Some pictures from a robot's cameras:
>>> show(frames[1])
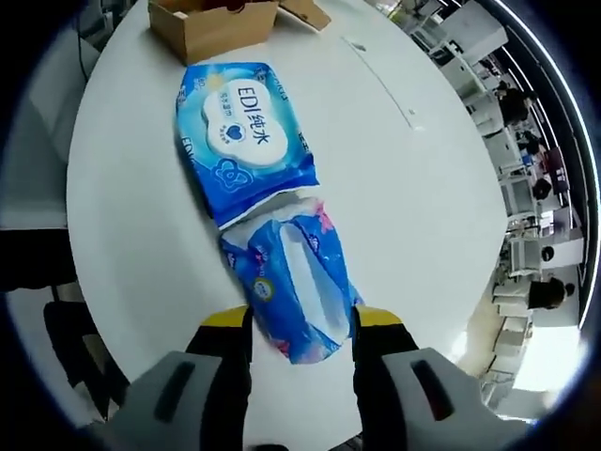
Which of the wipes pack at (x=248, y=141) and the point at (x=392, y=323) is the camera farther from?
the wipes pack at (x=248, y=141)
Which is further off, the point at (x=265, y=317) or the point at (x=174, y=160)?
the point at (x=174, y=160)
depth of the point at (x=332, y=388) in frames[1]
18.3 centimetres
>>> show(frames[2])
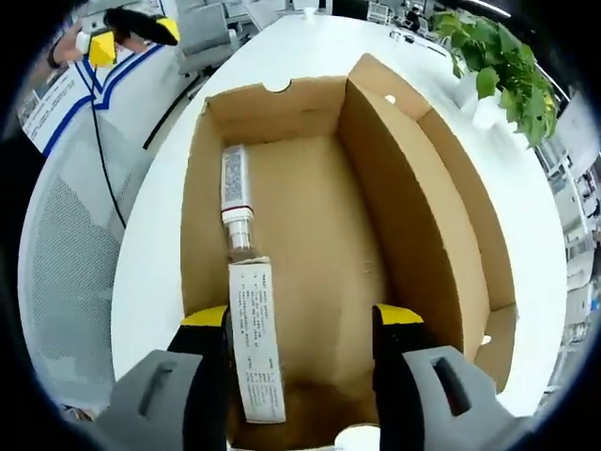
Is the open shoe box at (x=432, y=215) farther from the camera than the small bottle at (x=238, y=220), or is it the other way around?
the small bottle
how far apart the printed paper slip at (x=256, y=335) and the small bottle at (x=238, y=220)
10.0 centimetres
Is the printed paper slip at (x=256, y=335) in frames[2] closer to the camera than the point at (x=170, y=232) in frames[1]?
yes
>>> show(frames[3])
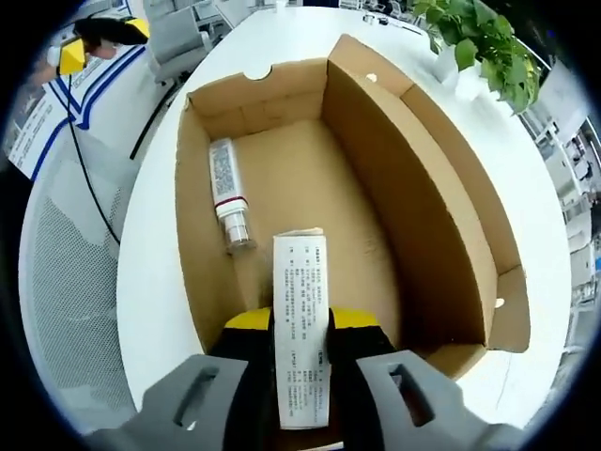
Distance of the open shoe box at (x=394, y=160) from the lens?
13.4 centimetres
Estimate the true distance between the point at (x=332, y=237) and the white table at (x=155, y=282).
19.8 centimetres
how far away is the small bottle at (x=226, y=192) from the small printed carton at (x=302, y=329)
12.9 centimetres
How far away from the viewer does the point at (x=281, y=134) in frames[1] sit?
17.6 centimetres
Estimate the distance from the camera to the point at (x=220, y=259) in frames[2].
15.2 centimetres
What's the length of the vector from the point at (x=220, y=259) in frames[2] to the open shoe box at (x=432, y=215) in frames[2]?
16.0 centimetres
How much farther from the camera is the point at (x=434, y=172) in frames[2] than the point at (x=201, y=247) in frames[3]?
3.8 centimetres
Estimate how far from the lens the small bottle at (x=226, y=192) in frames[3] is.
16.6 centimetres
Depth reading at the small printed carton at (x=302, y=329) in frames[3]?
8.9 centimetres
